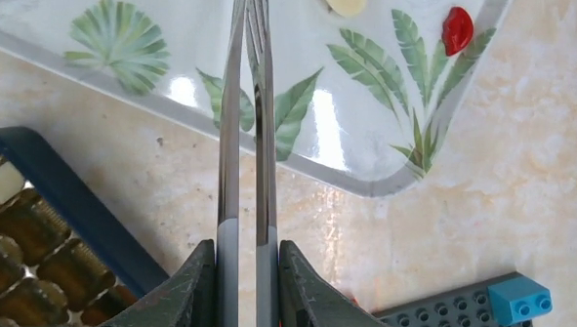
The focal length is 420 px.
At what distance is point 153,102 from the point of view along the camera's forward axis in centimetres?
30.3

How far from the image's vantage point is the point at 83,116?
0.306m

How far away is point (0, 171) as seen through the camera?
0.905ft

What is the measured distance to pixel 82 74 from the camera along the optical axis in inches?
11.36

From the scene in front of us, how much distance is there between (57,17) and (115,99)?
0.219ft

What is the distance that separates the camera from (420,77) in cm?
32.3

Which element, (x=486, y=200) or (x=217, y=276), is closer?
(x=217, y=276)

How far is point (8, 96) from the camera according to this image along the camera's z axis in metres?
0.298

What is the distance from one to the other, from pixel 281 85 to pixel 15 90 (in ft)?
0.640

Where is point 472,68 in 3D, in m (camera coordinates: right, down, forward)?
(0.131, -0.067, 0.314)

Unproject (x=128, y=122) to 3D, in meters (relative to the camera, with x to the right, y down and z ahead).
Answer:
(-0.119, -0.030, 0.310)

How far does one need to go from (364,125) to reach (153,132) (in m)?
0.158

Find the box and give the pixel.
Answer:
[73, 207]

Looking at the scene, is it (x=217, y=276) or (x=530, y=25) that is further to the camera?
(x=530, y=25)

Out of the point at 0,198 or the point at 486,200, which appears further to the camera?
the point at 486,200

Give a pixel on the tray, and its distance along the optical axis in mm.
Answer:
(189,12), 298 mm

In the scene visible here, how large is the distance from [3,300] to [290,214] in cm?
21.3

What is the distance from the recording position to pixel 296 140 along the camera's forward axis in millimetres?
320

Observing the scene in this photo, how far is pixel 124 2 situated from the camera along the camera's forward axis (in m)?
0.293
